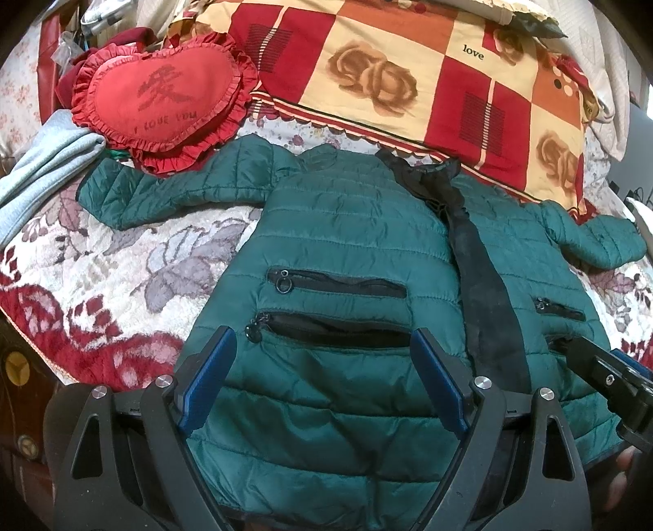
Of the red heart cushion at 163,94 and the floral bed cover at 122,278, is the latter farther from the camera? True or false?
False
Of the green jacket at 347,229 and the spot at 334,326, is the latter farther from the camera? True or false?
False
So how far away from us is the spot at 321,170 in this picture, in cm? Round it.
36
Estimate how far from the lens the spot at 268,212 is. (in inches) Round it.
11
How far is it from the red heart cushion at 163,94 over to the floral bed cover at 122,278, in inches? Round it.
16
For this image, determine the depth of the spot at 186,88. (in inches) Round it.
15
